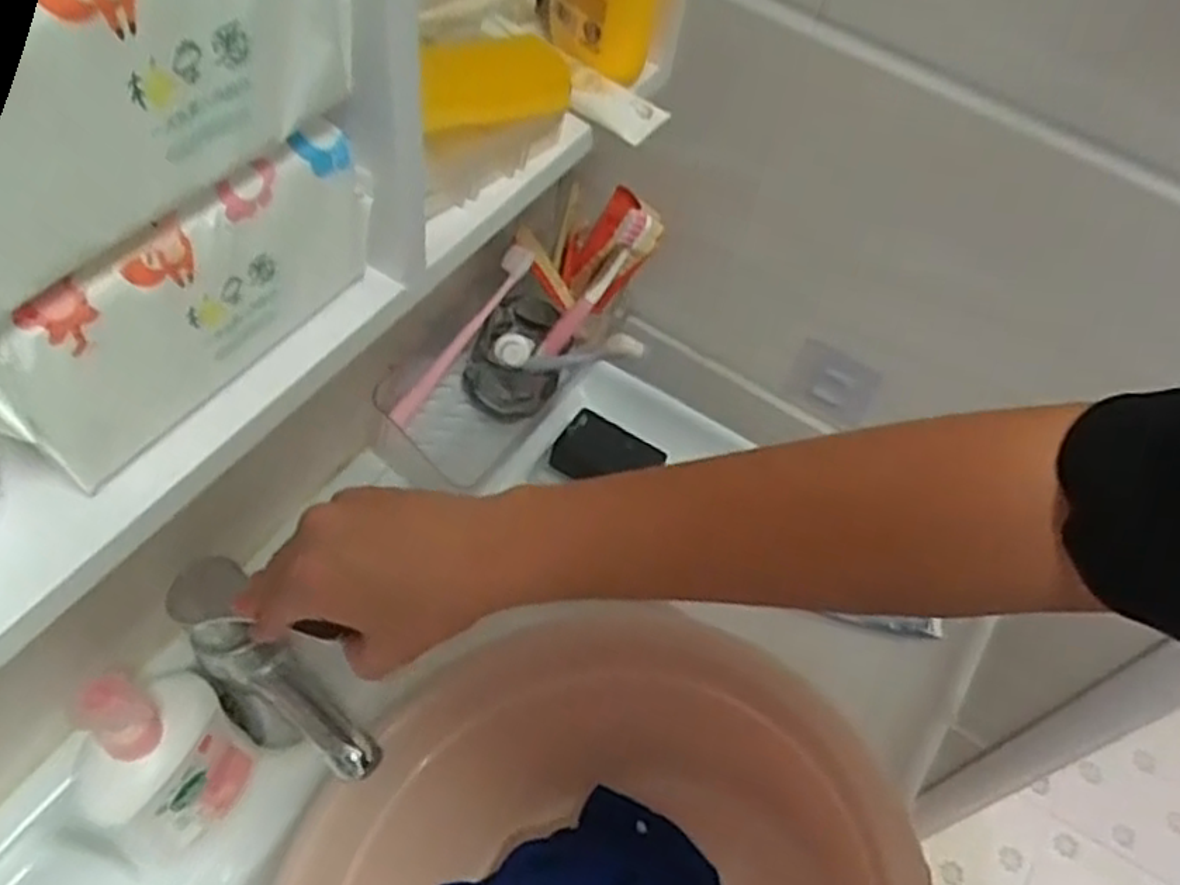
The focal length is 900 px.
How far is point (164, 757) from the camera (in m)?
0.521
